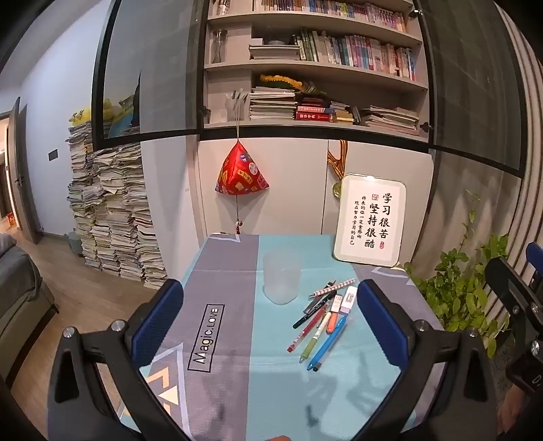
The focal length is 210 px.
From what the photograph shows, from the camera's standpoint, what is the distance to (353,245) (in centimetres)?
53.7

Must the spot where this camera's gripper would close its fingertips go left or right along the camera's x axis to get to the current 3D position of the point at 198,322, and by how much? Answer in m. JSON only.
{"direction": "left", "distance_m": 0.145}

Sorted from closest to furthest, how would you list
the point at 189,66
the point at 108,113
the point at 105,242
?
1. the point at 189,66
2. the point at 108,113
3. the point at 105,242

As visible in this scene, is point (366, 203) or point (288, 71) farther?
point (288, 71)

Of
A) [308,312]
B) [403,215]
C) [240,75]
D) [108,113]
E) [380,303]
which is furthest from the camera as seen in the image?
[108,113]

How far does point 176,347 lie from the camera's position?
0.949 feet

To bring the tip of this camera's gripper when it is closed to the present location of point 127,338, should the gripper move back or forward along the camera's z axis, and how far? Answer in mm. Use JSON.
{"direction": "back", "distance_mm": 76}

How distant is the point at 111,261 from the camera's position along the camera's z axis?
1.110 m

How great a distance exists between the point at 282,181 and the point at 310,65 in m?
0.510

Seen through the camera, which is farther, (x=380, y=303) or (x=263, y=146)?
(x=263, y=146)

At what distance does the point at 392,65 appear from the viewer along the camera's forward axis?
0.686 meters

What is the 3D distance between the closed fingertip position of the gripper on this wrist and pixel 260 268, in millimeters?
405

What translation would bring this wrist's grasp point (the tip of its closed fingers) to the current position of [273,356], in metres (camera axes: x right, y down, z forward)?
(0.002, 0.189, 0.163)

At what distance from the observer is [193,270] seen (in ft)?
1.648

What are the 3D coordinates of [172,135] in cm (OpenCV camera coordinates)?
(-31.6, -27.1, 56.5)

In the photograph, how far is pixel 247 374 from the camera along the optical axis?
259 millimetres

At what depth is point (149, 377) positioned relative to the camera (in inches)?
8.70

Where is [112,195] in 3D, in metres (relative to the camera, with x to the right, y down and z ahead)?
(-0.908, -0.146, 0.921)

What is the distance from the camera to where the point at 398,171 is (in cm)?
76.7

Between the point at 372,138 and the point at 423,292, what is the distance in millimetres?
631

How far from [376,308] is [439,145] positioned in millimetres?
1002

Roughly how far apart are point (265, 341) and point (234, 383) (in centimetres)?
9.9

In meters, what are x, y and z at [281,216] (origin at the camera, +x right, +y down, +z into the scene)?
(0.036, -0.021, 0.883)

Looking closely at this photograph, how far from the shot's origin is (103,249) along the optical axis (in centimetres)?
108.4

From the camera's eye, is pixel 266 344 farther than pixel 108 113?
No

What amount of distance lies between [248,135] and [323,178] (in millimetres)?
345

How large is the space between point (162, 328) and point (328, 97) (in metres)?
1.069
